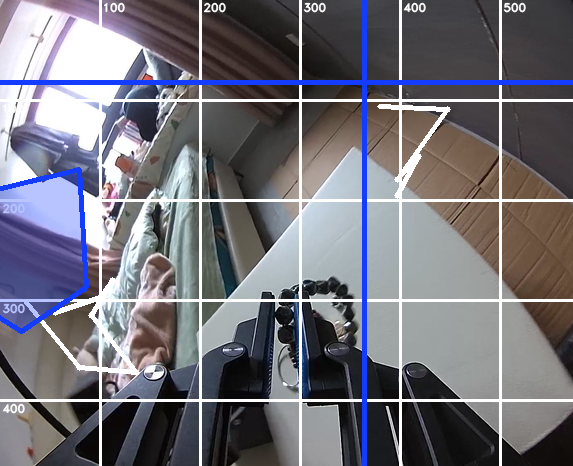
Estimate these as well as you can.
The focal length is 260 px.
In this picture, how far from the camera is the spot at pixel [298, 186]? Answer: 1174 mm
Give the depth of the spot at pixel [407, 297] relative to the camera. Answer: 195 mm
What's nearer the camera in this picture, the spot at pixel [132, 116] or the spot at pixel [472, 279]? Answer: the spot at pixel [472, 279]
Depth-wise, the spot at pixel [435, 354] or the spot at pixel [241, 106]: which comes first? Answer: the spot at pixel [435, 354]
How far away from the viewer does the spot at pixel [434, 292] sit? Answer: 177 mm
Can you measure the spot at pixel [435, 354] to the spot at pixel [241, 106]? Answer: 1523 mm
